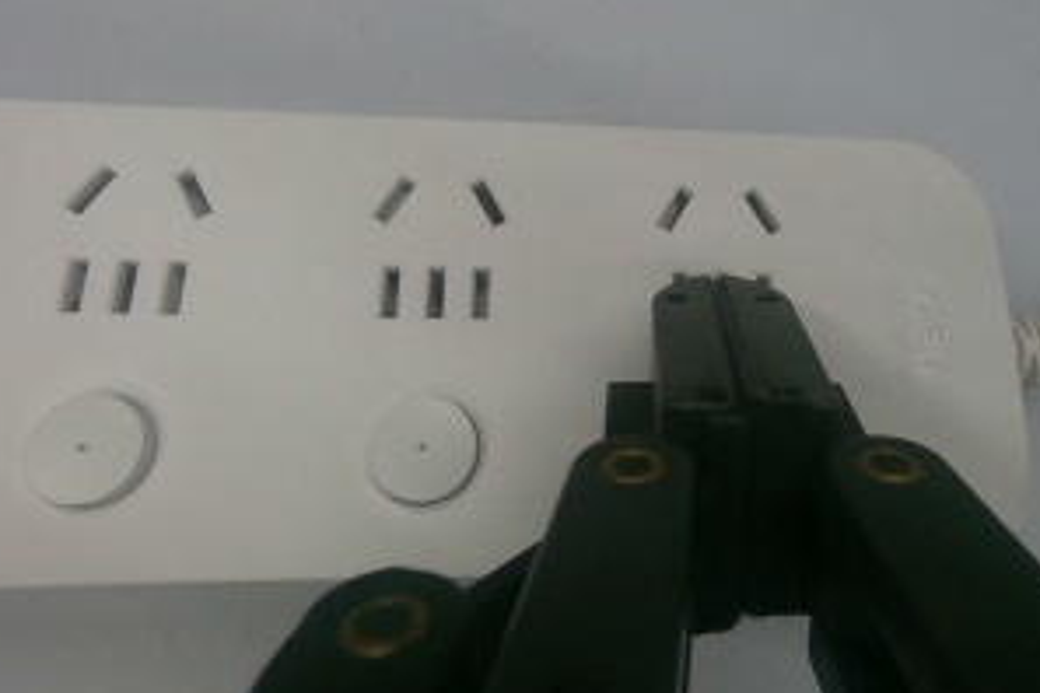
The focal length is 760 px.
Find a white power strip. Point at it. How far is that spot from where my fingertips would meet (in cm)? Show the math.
Where the fingertips would meet: at (689, 352), depth ≈ 11.2 cm
White power strip: at (267, 327), depth ≈ 10.3 cm
Ahead = object depth - fingertip depth = 10.3 - 11.2 = -0.9 cm
Right of the fingertips ≈ -5.8 cm
Down from the fingertips ≈ -0.4 cm
Straight-line distance = √(ahead² + right² + down²) = √((-0.9)² + (-5.8)² + (-0.4)²) = 5.9 cm
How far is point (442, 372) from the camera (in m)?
0.10
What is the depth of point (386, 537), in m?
0.10
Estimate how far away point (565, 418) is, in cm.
10.4
